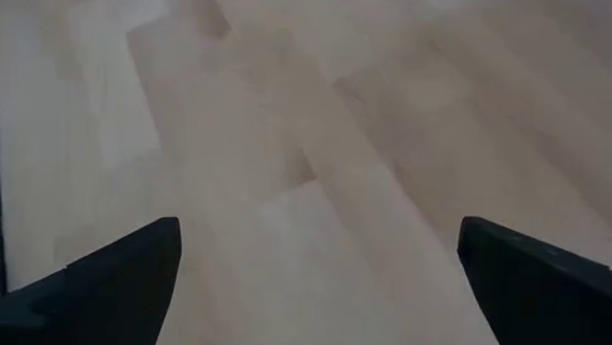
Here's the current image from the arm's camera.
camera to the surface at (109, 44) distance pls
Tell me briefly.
Around 13.5 inches.

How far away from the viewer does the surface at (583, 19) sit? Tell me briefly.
About 12.2 inches.

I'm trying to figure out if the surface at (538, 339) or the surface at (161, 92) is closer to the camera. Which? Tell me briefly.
The surface at (538, 339) is nearer the lens.

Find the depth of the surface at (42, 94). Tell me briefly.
Close to 12.6 inches.

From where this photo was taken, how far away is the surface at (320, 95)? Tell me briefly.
Approximately 11.6 inches.

